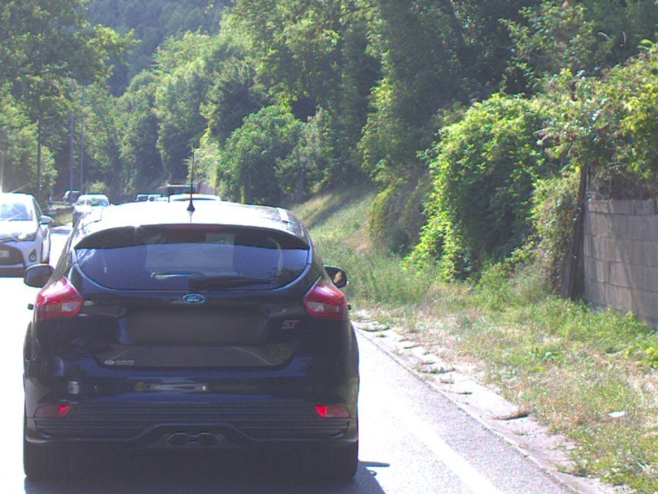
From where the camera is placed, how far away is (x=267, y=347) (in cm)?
1106

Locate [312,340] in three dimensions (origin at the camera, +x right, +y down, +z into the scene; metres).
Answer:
(-0.08, 0.47, 11.17)

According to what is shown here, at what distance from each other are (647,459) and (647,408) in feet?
8.88

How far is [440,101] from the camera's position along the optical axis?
4857cm

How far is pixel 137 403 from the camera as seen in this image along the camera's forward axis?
10.9m

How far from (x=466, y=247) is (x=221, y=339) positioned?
2366cm

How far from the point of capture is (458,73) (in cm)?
4891

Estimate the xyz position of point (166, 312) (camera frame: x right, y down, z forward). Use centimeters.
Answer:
(-81, 32, 1104)

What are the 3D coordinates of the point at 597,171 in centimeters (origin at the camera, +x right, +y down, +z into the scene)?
(310, -86, 2595)

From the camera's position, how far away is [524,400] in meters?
16.1

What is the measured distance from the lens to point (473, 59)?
4928 centimetres

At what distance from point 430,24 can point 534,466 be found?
125ft

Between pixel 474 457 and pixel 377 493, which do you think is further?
pixel 474 457

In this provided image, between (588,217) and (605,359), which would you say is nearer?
(605,359)

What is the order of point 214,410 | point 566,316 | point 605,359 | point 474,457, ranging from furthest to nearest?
1. point 566,316
2. point 605,359
3. point 474,457
4. point 214,410

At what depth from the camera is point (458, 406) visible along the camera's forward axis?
16053mm

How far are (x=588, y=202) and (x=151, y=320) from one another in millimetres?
17168

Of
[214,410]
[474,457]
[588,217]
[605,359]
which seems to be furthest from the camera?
[588,217]

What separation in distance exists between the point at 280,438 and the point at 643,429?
2.93 metres

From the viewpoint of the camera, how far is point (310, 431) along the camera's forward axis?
36.2ft

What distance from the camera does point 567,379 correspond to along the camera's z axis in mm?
17783

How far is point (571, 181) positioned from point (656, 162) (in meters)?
7.35
